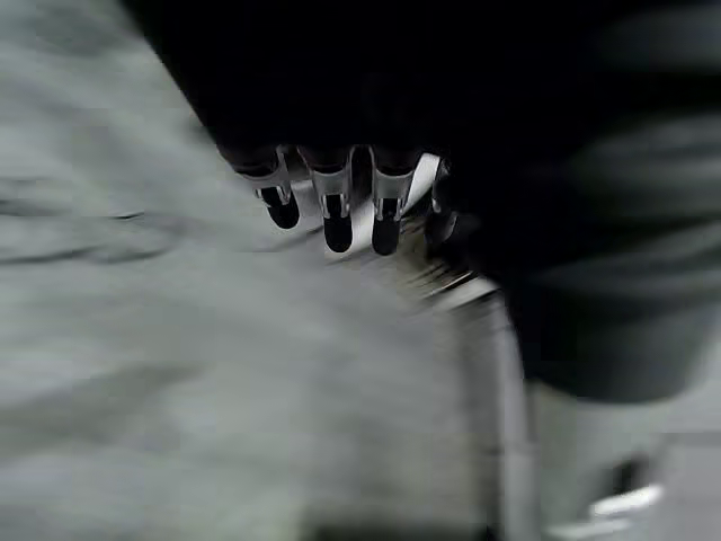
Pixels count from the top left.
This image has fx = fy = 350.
Q1. Please report the distance between the lens and the spot at pixel column 531, row 395. I need it in mm. A rough figure will do.
A1. I'd estimate 180 millimeters.

Q2. Tell which is farther away: the spot at pixel column 658, row 285 or the spot at pixel column 380, row 174.
A2. The spot at pixel column 380, row 174 is further away.

Q3. Is the spot at pixel column 407, row 152 in excess of 200 millimeters from the lens?
A3. No

Q4. Farther one, the spot at pixel column 623, row 310 or the spot at pixel column 393, row 196?
A4. The spot at pixel column 393, row 196 is the farther one.

